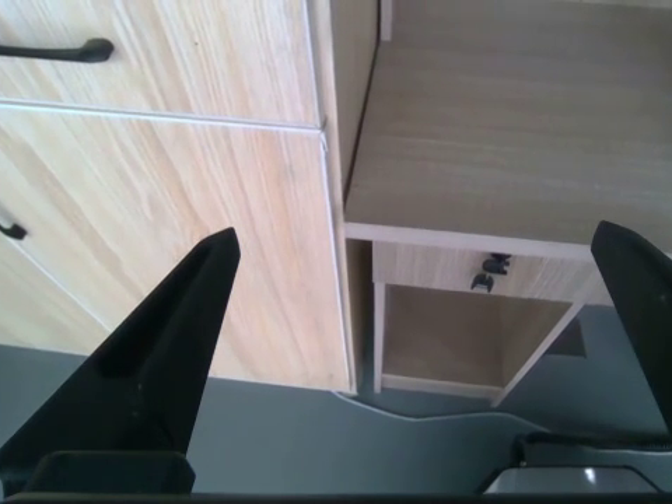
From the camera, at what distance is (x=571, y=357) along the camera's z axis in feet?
3.626

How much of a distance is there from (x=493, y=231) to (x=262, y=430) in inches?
31.71

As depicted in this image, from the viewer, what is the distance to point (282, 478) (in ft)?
3.285

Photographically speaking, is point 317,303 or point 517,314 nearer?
point 317,303

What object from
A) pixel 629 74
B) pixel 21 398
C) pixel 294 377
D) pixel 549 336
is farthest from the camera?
pixel 21 398

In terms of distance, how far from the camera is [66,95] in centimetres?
41.2

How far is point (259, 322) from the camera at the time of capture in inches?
30.07

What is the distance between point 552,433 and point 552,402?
71 millimetres

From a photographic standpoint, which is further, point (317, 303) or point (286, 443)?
point (286, 443)

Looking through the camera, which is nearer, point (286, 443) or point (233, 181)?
point (233, 181)

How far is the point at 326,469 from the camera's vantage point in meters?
1.003

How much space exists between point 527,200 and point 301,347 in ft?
1.618

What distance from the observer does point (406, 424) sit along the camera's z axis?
41.14 inches

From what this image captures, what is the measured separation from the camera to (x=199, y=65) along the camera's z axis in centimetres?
36.2

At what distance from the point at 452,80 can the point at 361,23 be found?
0.172 m

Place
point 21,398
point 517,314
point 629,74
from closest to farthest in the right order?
point 629,74 → point 517,314 → point 21,398

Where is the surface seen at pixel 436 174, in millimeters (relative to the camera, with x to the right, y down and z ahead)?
(112, -85, 509)

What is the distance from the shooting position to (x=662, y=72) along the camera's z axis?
0.602m

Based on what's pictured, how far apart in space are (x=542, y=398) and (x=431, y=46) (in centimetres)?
83.4

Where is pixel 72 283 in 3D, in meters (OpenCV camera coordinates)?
(-0.404, 0.049, 0.743)

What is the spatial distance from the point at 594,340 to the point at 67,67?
120.2cm

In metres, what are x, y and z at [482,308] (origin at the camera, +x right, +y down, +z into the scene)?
(0.346, 0.135, 1.065)

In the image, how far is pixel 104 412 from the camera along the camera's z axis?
7.9cm
